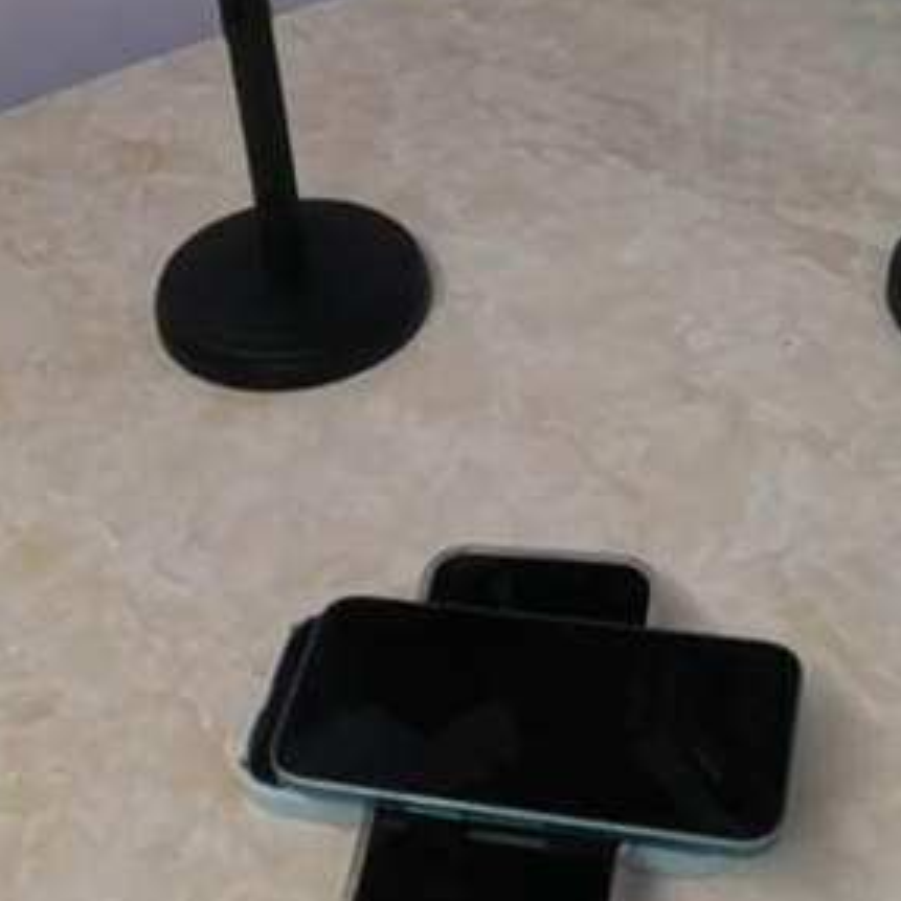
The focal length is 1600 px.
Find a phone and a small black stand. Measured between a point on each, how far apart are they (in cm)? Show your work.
Phone: pixel (475, 714), depth ≈ 45.9 cm
Small black stand: pixel (299, 290), depth ≈ 63.1 cm
Offset across the image ≈ 16.3 cm
Depth offset = 63.1 − 45.9 = 17.2 cm
Distance = √(offset across the image² + depth offset²) = √(16.3² + 17.2²) = 23.7 cm
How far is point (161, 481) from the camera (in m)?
0.586
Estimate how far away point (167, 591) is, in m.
0.547
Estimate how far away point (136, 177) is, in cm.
73.5
